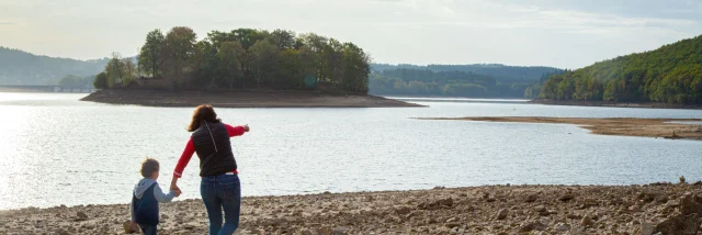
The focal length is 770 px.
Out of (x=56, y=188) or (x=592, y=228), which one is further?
(x=56, y=188)

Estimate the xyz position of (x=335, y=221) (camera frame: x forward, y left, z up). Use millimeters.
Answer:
(13875, 286, -1863)

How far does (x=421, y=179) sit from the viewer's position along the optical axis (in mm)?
27641

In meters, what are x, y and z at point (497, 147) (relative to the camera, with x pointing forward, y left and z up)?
(45.88, -8.70, -1.79)

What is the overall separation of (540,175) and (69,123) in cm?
5418

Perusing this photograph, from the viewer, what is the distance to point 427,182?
87.1 feet

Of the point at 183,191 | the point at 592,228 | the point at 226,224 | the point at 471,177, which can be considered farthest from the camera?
the point at 471,177

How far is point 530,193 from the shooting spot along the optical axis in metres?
16.0

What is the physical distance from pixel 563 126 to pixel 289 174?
2044 inches

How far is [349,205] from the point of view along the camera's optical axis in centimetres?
1655

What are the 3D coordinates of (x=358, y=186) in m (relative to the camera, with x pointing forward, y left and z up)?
(25.09, -0.23, -2.23)

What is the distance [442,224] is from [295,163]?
2160 cm

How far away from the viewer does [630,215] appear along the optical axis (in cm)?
1205

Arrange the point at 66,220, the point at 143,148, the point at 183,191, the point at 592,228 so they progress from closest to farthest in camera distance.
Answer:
the point at 592,228
the point at 66,220
the point at 183,191
the point at 143,148

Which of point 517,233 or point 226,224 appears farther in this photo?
point 517,233

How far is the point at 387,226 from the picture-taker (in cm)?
1307

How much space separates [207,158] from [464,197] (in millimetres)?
9201

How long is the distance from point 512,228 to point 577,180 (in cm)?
1732

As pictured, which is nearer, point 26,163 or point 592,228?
point 592,228

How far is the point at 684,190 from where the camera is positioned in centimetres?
1647

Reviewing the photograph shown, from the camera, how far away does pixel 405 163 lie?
3475 centimetres

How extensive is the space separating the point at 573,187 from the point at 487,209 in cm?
657

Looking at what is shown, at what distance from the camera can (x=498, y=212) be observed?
42.7 ft
